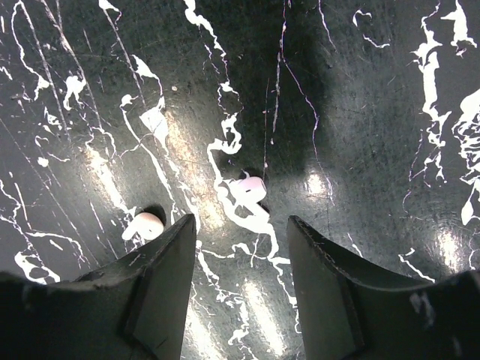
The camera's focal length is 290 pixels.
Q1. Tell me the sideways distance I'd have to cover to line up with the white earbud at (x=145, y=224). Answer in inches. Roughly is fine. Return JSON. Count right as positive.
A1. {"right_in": -2}

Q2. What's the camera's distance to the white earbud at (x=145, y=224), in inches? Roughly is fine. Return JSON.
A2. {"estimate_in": 7}

